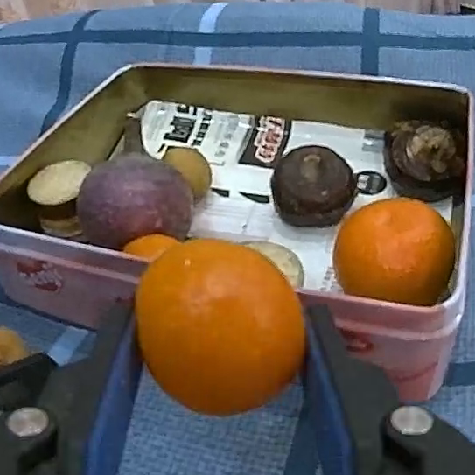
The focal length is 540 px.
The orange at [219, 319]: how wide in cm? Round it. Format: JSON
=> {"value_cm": 3}
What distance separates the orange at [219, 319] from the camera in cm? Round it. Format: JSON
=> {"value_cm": 10}
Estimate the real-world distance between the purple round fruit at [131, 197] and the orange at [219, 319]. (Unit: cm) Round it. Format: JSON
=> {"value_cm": 12}
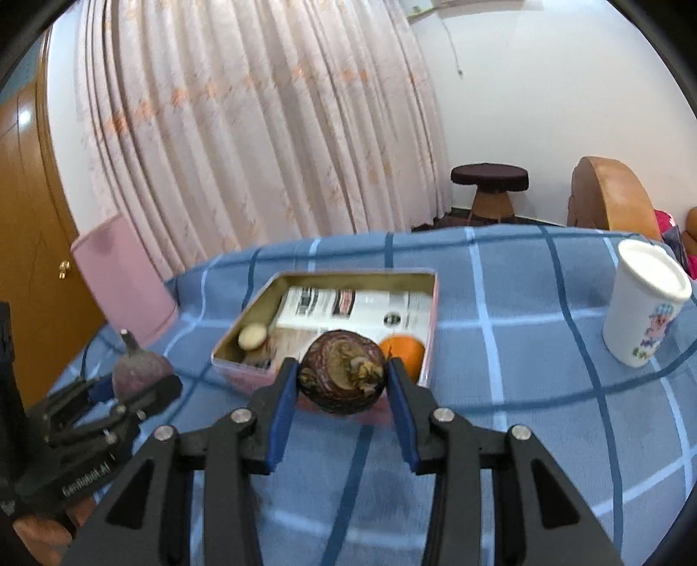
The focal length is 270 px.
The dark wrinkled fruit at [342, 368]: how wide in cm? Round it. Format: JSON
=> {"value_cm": 4}
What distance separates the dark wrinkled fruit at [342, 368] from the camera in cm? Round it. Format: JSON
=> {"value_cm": 11}
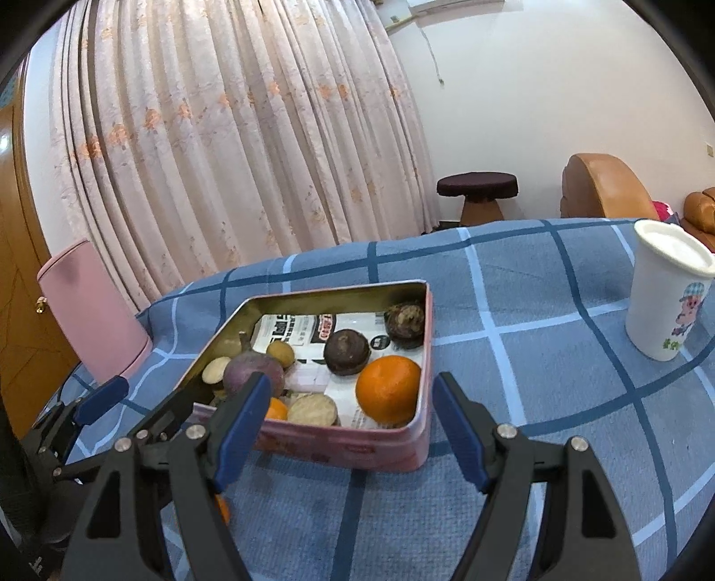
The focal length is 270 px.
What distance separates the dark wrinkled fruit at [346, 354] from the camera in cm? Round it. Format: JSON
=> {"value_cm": 22}
